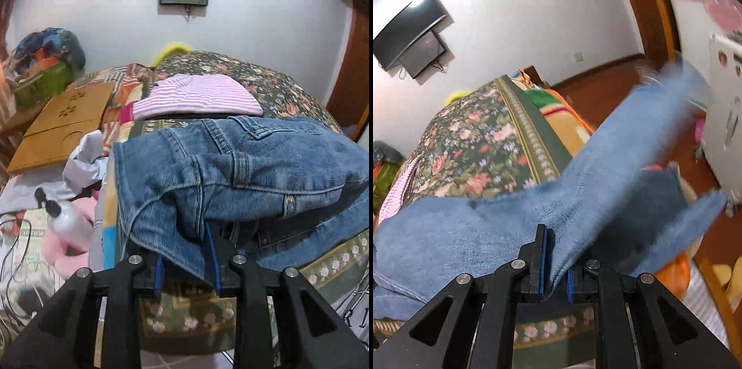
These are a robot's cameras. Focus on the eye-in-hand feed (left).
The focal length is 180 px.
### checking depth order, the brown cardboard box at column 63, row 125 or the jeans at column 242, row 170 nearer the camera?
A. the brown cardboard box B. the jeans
B

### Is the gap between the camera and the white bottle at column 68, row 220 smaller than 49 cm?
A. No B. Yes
B

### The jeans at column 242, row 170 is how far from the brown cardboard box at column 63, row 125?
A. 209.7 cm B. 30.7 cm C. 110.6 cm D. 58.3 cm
D

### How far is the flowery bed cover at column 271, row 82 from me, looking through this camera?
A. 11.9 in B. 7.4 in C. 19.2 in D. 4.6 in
C

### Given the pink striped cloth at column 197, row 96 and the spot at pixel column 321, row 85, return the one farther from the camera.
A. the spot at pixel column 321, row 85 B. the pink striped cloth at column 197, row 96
A

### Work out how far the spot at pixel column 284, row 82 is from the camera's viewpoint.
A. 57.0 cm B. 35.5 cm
A

